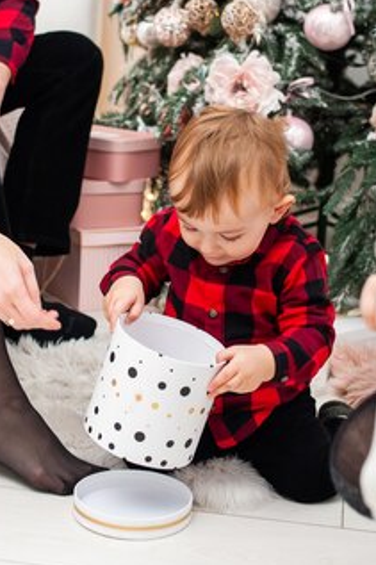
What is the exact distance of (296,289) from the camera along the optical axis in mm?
1471

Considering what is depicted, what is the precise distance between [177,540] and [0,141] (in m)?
0.97

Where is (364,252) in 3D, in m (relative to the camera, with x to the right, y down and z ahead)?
(0.36, -0.06, 2.28)

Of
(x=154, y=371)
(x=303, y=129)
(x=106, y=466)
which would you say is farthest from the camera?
(x=303, y=129)

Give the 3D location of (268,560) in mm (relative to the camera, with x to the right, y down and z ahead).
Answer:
(96, 332, 1365)

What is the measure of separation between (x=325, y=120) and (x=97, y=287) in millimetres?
602

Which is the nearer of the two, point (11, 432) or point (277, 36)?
point (11, 432)

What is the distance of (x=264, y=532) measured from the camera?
1.44 meters

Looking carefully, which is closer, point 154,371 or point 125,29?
point 154,371

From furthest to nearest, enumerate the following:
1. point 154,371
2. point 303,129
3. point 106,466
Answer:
1. point 303,129
2. point 106,466
3. point 154,371

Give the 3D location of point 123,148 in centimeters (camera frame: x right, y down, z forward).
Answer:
(-13, -27, 225)

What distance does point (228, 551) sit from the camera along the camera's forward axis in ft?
4.53

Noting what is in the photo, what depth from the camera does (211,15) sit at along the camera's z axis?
2.30 meters

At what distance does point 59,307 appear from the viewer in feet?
6.83

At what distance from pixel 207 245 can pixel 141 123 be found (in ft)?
3.62

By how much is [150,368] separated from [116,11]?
58.8 inches

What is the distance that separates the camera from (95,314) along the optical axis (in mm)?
2299

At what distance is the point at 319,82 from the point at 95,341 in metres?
0.73

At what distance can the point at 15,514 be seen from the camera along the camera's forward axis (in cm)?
143

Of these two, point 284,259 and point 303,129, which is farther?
point 303,129

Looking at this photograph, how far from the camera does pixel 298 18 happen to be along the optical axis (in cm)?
224

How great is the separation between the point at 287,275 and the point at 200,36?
3.56 feet

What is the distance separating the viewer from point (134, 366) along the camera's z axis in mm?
1314
